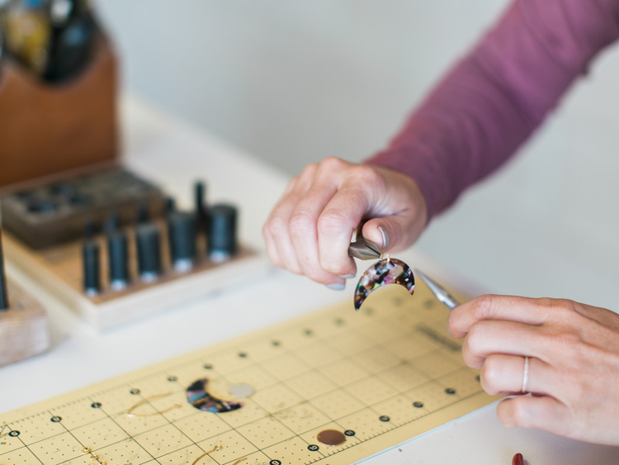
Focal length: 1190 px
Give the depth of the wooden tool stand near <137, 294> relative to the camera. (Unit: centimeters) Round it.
It's roughly 79 cm from the lens.
